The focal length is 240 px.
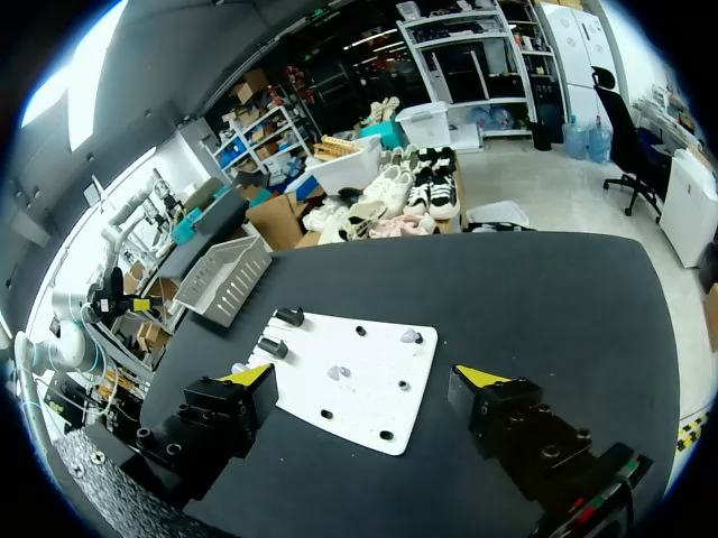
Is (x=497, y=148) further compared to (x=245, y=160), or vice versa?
(x=245, y=160)

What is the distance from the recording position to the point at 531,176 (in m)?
1.557

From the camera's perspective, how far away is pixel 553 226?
1.154 meters

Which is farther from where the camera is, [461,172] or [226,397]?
[461,172]

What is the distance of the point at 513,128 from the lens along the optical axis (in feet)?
6.368

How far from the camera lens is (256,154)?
337.8cm

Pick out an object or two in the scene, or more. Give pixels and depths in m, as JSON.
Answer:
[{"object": "white board", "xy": [359, 392], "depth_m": 0.261}]

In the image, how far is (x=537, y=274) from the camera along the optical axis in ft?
0.867

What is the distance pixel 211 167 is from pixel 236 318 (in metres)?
5.114

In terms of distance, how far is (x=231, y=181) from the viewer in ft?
13.340

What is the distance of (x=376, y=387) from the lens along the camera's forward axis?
258mm

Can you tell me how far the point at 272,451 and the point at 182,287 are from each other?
650mm

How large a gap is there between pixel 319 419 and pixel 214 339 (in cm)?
37.3

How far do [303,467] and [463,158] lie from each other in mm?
2784

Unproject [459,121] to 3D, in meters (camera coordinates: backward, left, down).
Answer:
(-2.322, -1.207, -2.033)

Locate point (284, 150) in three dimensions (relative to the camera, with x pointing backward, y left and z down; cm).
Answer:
(-314.8, 124.6, -205.1)

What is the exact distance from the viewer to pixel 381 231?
0.769 metres

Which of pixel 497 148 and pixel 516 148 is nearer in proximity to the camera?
pixel 516 148
